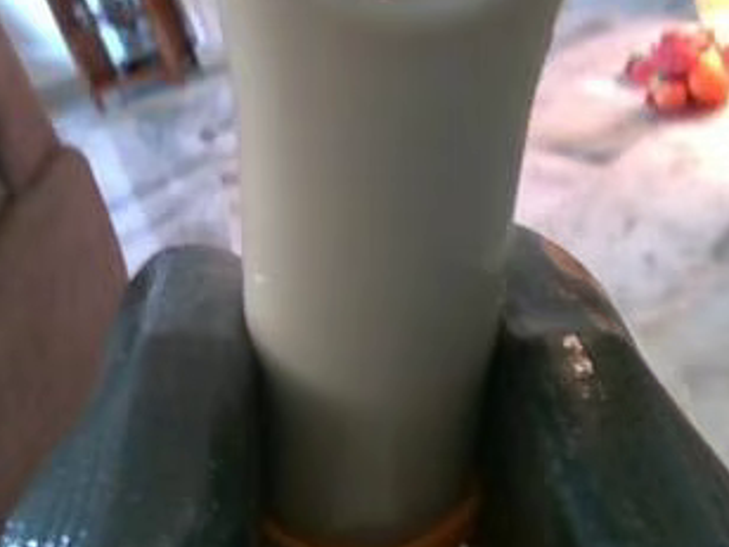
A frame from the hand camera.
* **the point at (429, 472) depth:** 3 inches
* **spatial distance the point at (294, 429) to the point at (349, 126):** 1 inch
* **distance camera to the point at (422, 337):** 3 inches
